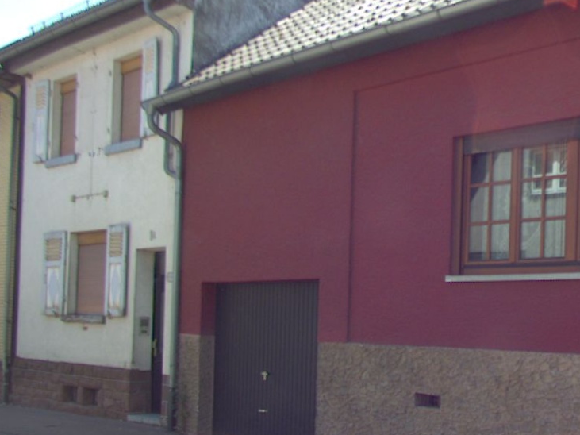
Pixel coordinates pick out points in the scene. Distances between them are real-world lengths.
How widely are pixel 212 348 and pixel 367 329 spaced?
3.27 m

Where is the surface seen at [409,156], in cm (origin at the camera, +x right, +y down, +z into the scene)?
(134, -67, 889)

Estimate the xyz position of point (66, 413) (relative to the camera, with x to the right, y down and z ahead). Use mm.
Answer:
(-3704, 3259, 14196)

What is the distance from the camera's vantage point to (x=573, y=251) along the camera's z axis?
7214 millimetres

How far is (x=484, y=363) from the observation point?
765 centimetres

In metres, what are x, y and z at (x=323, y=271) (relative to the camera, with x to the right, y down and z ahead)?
(0.41, 0.64, 9.66)

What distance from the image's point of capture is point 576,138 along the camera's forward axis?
23.9 feet

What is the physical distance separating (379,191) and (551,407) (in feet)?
10.6

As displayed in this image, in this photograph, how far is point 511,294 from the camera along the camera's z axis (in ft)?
24.8

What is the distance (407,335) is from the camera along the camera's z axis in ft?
28.0

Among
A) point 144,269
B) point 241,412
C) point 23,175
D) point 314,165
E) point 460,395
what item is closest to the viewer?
point 460,395

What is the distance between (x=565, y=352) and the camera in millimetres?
7010

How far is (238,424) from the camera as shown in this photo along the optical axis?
10970 millimetres

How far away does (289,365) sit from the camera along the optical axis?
10.3 m

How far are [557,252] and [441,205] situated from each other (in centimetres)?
135

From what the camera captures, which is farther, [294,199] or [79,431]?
[79,431]

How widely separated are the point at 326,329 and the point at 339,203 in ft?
4.79

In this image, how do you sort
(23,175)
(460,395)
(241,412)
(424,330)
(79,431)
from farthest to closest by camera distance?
(23,175) → (79,431) → (241,412) → (424,330) → (460,395)

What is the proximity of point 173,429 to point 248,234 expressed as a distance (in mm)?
3040

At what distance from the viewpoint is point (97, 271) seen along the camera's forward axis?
563 inches

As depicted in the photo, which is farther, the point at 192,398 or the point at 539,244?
the point at 192,398

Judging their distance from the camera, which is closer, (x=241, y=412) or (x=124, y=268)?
(x=241, y=412)

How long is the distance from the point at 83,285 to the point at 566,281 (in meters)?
9.71
